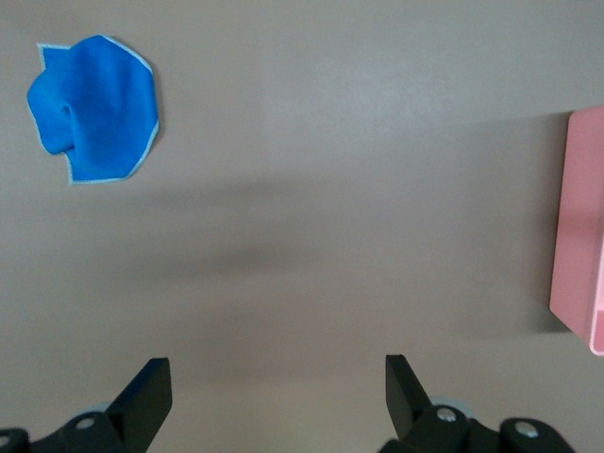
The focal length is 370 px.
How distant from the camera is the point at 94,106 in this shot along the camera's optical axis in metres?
0.468

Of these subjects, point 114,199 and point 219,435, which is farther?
point 219,435

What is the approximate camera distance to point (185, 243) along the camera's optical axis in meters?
0.558

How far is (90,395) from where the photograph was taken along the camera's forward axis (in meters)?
0.630

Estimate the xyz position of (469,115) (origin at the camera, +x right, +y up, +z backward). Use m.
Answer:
(0.228, 0.155, -0.501)

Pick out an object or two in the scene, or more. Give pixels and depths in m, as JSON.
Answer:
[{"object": "pink bin", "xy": [582, 226], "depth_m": 0.476}]

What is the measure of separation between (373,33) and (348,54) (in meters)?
0.041

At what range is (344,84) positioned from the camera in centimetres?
49.6

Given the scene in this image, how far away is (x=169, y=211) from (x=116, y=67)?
206mm

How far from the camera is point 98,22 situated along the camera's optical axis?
19.22 inches

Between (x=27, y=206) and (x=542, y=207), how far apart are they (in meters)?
0.769

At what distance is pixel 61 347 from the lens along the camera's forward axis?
1.999 feet

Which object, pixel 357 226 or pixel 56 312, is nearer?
pixel 357 226

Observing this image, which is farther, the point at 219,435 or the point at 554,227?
the point at 219,435

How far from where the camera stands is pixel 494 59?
0.483 m

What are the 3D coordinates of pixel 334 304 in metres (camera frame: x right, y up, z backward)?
(0.047, -0.120, -0.575)

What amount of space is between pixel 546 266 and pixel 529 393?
0.728 feet

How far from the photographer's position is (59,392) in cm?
63.1
